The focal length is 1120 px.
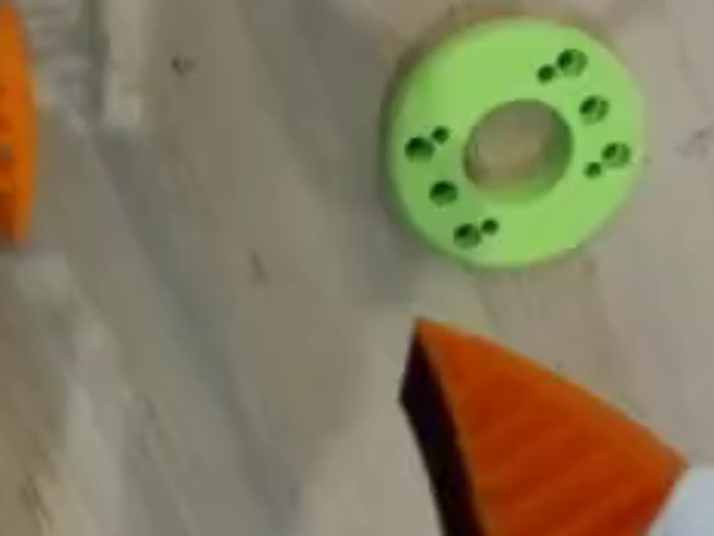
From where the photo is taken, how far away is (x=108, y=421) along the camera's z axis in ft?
1.482

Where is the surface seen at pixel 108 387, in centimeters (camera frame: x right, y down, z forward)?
(-10.0, 4.9, 44.6)

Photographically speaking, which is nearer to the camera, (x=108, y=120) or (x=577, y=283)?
(x=108, y=120)

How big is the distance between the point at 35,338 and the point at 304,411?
114mm

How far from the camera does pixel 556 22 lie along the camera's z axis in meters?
0.421

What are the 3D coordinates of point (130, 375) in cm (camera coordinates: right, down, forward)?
(-9.1, 4.3, 44.6)

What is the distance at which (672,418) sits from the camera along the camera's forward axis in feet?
1.604

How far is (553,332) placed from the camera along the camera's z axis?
467 mm

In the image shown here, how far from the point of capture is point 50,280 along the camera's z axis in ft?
1.398

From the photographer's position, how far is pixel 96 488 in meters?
0.462

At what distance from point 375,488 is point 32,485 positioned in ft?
0.477

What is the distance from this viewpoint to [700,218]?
45.8 cm

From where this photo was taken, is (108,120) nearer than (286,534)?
Yes

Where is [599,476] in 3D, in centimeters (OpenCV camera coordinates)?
(3.0, 2.7, 15.0)

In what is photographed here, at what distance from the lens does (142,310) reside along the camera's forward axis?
17.20 inches

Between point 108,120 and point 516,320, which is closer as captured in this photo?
point 108,120

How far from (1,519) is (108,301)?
113 millimetres

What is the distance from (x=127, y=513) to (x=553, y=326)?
191mm

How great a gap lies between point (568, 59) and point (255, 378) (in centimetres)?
16.6

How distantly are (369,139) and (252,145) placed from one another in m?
0.043

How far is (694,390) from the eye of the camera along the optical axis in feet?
1.591
